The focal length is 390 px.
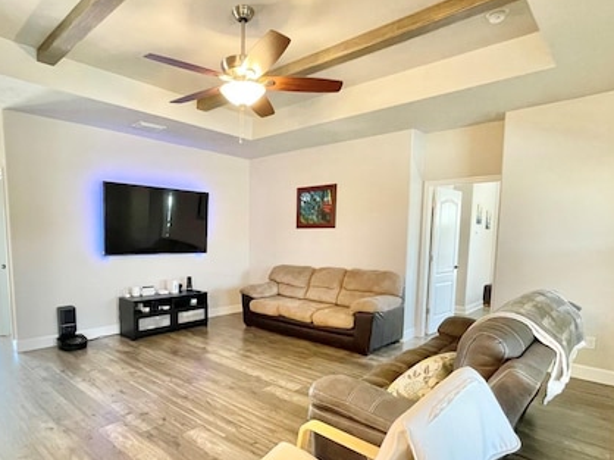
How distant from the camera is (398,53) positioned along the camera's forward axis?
150 inches

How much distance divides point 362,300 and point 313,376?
1223mm

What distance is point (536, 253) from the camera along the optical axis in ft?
13.7

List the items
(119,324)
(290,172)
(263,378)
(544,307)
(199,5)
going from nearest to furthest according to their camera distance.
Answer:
1. (544,307)
2. (199,5)
3. (263,378)
4. (119,324)
5. (290,172)

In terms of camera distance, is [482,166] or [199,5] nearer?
[199,5]

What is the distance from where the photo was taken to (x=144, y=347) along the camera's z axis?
4.29 m

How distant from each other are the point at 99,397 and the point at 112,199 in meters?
2.72

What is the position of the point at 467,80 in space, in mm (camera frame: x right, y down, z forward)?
(1375, -1277, 3791)

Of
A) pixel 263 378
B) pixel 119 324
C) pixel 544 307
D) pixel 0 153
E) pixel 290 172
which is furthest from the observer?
pixel 290 172

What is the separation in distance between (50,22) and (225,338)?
3.64 meters

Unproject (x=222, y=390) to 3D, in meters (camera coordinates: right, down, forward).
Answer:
(-0.75, 1.41, 3.19)

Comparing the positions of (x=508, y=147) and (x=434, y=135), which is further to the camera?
(x=434, y=135)

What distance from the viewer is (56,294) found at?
4.35 m

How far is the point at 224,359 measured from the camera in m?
4.00

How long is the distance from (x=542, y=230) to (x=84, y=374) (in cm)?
471

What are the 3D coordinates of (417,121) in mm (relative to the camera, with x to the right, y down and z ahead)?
(1217, -1191, 4784)

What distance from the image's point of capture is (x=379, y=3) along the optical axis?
305 cm

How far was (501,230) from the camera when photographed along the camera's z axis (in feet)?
14.3

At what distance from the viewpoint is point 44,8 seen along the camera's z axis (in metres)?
2.85

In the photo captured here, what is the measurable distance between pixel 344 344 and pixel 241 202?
323 centimetres

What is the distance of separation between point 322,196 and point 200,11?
324 cm

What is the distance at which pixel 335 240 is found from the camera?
5.78 meters

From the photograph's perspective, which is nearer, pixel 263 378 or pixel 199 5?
pixel 199 5
